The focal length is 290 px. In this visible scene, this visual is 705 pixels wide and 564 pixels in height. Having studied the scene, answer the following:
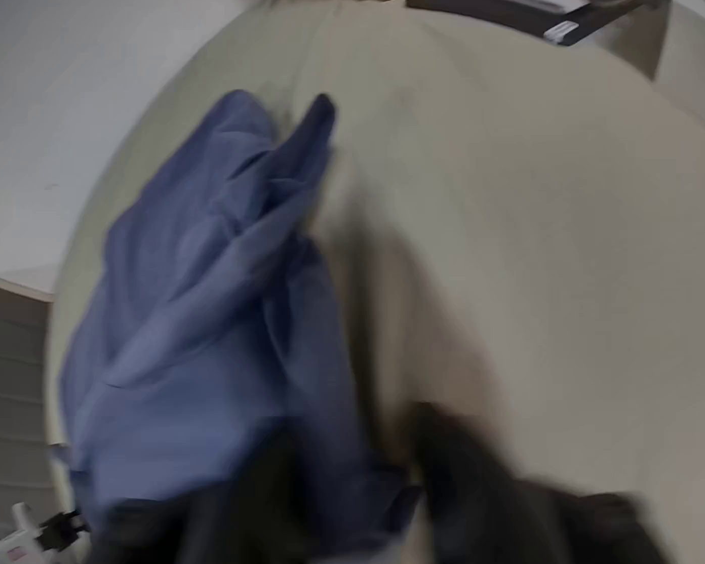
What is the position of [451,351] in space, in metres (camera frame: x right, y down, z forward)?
(0.036, 0.025, 0.098)

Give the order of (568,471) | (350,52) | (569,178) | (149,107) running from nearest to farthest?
(568,471), (569,178), (350,52), (149,107)

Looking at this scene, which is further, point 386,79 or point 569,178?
point 386,79

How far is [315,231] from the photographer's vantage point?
138 mm

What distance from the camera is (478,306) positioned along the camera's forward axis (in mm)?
98

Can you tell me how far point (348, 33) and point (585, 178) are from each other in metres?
0.233

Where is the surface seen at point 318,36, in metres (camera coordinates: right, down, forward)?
(-0.037, -0.244, 0.218)

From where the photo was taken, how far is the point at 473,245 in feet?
0.343

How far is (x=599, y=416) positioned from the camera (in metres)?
0.067

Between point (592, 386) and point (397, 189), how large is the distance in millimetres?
114

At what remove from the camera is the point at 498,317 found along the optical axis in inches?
3.70

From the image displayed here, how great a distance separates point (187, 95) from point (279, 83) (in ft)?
0.939

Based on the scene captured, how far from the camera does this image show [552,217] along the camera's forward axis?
0.303 ft

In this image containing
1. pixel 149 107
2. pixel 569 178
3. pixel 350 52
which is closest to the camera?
pixel 569 178

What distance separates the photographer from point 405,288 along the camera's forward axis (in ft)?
0.370

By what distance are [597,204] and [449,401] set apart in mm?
98

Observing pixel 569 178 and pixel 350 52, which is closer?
pixel 569 178

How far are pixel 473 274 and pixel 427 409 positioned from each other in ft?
0.175

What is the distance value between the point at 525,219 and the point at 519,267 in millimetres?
20

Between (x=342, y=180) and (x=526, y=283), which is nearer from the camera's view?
(x=526, y=283)

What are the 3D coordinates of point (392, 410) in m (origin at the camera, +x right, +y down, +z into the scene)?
(0.015, 0.049, 0.103)

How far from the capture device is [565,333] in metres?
0.081

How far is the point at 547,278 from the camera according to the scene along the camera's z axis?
0.089 metres
